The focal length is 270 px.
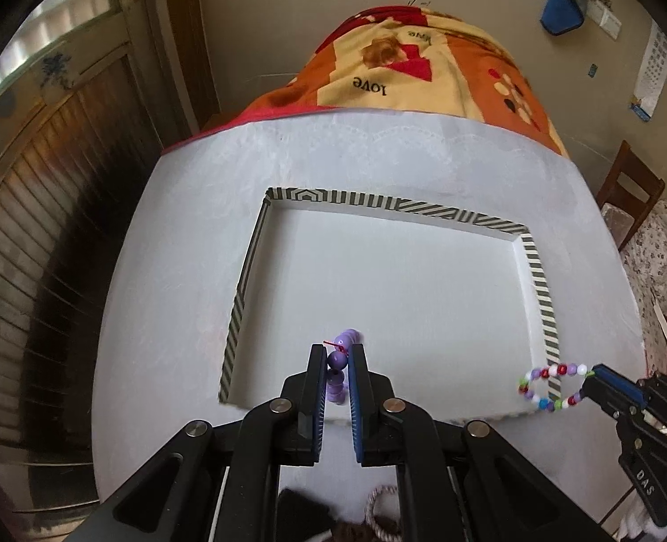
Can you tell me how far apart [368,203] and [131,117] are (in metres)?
0.466

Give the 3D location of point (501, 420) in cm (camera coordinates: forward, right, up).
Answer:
(21.1, 17.3, -15.2)

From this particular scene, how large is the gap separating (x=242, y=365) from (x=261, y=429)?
0.176m

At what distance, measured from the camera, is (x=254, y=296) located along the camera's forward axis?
25.9 centimetres

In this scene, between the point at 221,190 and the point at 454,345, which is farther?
the point at 221,190

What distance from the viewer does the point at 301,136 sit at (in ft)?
1.056

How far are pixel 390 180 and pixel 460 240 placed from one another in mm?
113

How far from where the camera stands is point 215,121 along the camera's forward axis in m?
0.601

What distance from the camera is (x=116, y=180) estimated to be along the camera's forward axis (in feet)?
1.141

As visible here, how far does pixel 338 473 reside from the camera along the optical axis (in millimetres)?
189

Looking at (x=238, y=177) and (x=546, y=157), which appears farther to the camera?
(x=546, y=157)

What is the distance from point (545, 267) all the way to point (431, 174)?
0.693 feet

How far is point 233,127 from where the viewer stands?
32.4cm

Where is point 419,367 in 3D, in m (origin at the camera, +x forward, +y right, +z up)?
(0.237, 0.081, -0.091)

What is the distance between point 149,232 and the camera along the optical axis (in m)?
0.293

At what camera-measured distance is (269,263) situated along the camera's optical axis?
0.921 feet

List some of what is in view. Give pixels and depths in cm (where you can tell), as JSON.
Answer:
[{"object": "wooden chair", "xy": [631, 193]}, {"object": "orange patterned blanket", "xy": [418, 73], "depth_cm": 34.0}, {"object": "tabletop", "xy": [183, 251], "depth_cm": 28.4}, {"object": "purple bead bracelet", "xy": [338, 361]}, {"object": "tray", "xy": [540, 291], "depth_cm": 25.3}]

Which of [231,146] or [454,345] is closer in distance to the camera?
[454,345]
